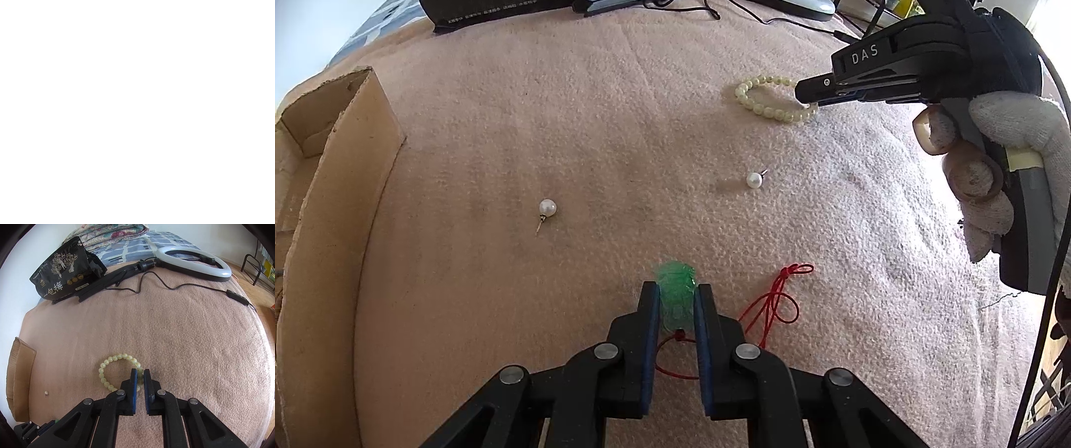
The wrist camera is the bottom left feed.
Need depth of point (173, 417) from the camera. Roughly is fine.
2 in.
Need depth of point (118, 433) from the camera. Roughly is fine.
4 in.
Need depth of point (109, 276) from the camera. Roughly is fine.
8 in.
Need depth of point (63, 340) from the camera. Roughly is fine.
7 in.
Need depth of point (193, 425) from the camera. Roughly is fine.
2 in.
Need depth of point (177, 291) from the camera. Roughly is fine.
7 in.
